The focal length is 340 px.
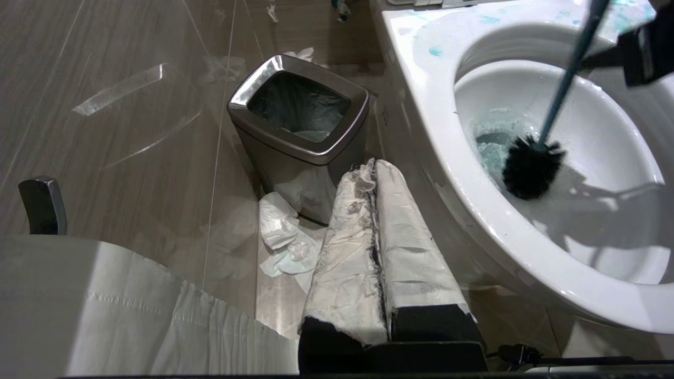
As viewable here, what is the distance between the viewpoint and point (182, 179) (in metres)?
0.463

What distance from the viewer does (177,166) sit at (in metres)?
0.449

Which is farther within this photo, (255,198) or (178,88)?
(255,198)

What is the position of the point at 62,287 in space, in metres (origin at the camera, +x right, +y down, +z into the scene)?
(-0.119, 0.041, 0.150)

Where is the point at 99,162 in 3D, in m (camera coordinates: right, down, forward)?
(-0.211, -0.027, 0.306)

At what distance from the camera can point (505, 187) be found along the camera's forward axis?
587 millimetres

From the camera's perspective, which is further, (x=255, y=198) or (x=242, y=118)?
(x=255, y=198)

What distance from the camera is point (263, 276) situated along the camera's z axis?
77.9cm

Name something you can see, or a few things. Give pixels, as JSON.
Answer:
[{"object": "brush", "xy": [532, 166]}]

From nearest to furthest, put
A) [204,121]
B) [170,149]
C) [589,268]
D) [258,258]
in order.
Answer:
[589,268] < [170,149] < [204,121] < [258,258]

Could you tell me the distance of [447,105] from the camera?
0.445 meters

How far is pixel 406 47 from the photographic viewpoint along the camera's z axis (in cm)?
48.7

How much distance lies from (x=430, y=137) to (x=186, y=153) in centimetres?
32.7

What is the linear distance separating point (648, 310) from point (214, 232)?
1.793 ft

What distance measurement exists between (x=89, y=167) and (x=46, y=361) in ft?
0.666

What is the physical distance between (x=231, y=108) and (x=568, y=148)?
57.7 cm

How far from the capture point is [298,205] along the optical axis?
31.76 inches

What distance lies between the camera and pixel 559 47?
0.535 metres
